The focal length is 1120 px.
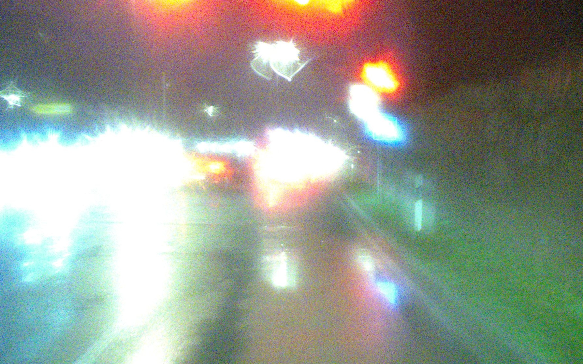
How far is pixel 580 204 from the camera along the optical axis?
1124 cm

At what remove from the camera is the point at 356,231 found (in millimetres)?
28695

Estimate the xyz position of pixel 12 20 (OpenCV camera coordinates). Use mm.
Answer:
(-9327, -5398, 37386)

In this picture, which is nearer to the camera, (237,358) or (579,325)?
(237,358)

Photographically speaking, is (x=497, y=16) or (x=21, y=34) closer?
(x=497, y=16)

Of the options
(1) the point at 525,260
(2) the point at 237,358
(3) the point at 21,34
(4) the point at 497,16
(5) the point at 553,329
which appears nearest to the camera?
(2) the point at 237,358

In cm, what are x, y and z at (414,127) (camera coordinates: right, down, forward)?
(315, -140, 2866)

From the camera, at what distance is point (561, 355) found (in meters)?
7.91

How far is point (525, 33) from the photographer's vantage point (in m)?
33.2

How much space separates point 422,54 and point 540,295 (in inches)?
705

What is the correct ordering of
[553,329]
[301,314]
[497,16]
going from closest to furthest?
[553,329] < [301,314] < [497,16]

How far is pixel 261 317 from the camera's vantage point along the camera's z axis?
33.8ft

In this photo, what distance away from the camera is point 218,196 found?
132ft

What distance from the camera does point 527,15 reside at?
106ft

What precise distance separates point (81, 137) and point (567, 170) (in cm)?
2784

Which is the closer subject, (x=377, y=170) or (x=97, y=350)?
(x=97, y=350)

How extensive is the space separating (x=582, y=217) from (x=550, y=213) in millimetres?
1578

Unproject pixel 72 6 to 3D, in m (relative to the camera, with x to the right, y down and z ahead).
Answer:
(-7.38, -5.89, 37.67)

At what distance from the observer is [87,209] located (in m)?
38.2

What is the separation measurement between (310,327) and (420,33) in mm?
19416

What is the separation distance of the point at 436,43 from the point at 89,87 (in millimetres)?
14426

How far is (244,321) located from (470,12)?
82.0ft

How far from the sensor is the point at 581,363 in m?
7.63
